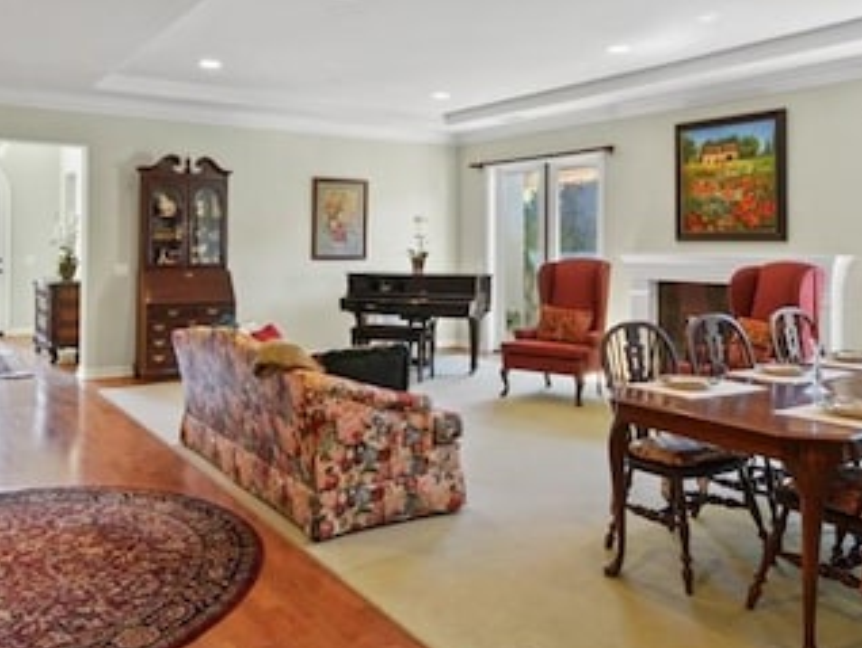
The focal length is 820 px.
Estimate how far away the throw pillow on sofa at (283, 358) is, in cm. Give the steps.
Opposite edges: (253, 364), (319, 364)
Real size ≈ 31.3 cm
Size in pixels = 319 − 253 = 66 px
Depth = focal length × real size / size in pixels = 820 × 31.3 / 66 = 388.9 cm
